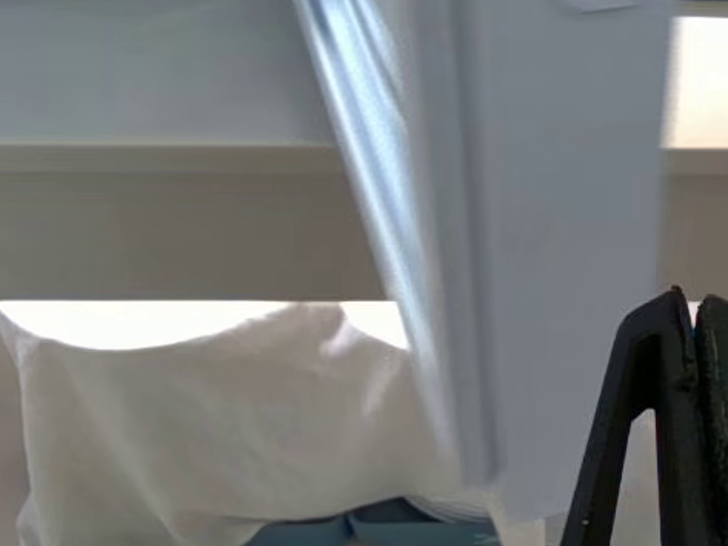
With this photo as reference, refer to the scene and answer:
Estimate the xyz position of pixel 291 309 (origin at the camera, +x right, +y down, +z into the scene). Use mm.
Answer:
(-45, 27, 722)

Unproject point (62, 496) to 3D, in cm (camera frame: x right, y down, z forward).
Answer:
(-21.7, 16.9, 80.9)

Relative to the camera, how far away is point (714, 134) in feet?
1.39

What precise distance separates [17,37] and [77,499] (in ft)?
1.31

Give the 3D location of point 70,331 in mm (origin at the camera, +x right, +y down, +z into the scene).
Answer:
(-190, 42, 742)

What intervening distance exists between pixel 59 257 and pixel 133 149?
82 millimetres

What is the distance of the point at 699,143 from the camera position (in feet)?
1.38

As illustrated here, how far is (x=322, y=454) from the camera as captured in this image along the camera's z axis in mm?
754

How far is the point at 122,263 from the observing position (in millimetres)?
515

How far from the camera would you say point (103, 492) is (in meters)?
0.81

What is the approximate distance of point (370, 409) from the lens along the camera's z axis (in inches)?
28.14

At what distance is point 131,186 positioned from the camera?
47.8cm

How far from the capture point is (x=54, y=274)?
0.52 m

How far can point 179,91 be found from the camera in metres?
0.49

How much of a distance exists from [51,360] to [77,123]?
1.028 feet
